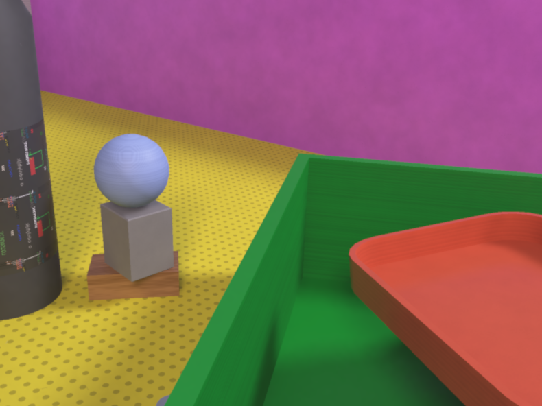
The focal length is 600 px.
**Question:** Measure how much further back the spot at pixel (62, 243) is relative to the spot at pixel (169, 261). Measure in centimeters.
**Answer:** 10.0 cm

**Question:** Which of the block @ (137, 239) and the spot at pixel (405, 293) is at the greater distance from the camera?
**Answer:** The block @ (137, 239)

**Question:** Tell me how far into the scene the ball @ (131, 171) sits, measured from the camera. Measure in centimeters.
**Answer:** 46.6 cm

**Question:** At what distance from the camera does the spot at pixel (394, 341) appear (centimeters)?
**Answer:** 46.8 cm

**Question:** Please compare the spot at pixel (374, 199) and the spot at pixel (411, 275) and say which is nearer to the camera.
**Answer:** The spot at pixel (411, 275)

